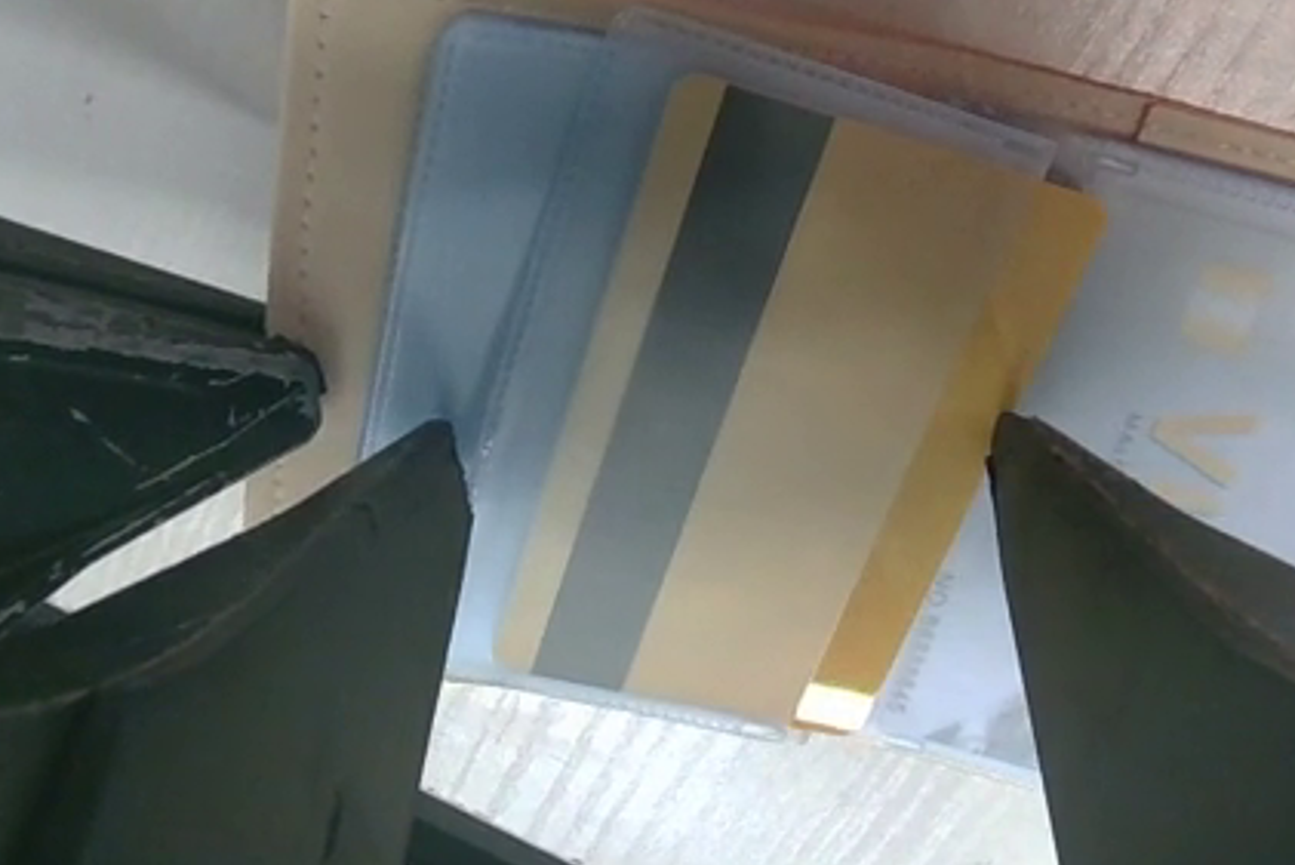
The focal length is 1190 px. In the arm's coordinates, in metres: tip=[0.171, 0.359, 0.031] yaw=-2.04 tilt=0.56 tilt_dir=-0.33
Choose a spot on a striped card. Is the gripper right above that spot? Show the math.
Striped card: at (838, 293)
Going straight down, the gripper lands at: (732, 417)
Gap right in the image ≈ 0.013 m
Gap up in the image ≈ 0.017 m
Image right, in the arm's axes = (cos(yaw), sin(yaw)) = (cos(-2.04), sin(-2.04)) = (-0.452, -0.892)
Image up, in the arm's axes = (-sin(yaw), cos(yaw)) = (0.892, -0.452)
Move = gap right × image right + gap up × image up = 0.013 × (-0.452, -0.892) + 0.017 × (0.892, -0.452) = (0.009, -0.019) m
Goal = tip + move = (0.171, 0.359) + (0.009, -0.019) = (0.180, 0.340) m
Distance to move = √(0.009² + (-0.019)²) = 0.021 m
Lined up (within 0.02 m)? 0.021 ≥ 0.02, so no
